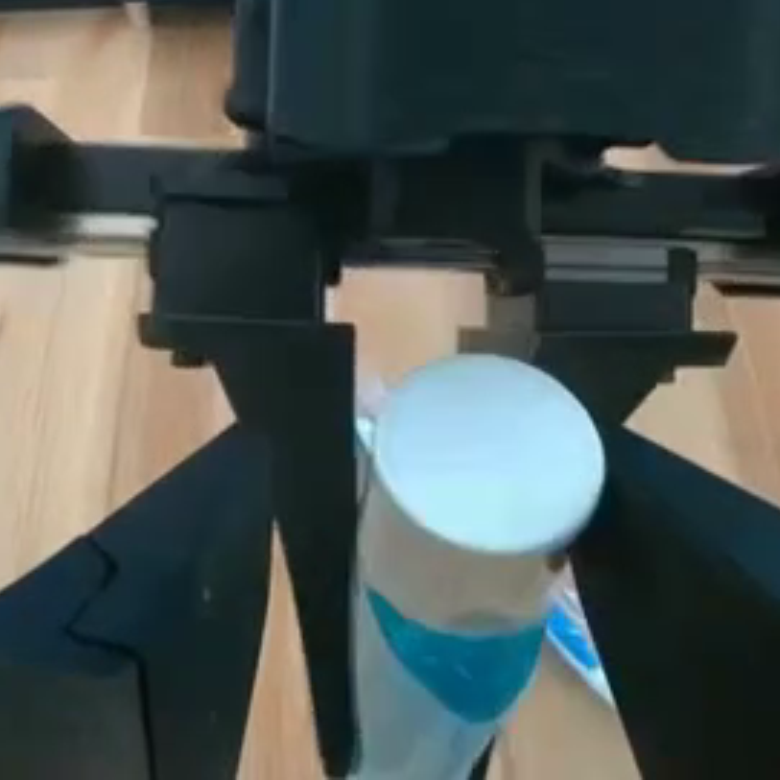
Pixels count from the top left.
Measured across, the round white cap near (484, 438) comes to 2.1 cm.
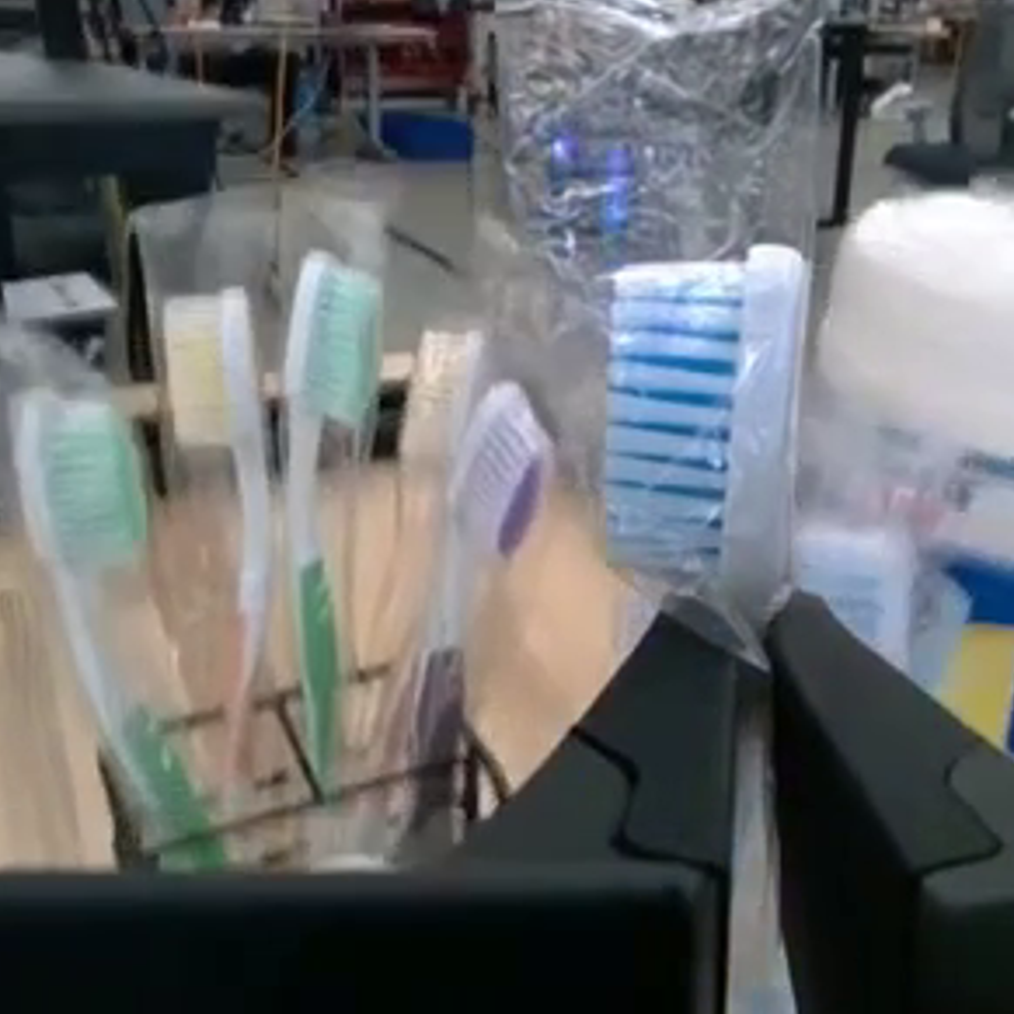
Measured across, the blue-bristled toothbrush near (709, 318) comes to 1.5 cm.
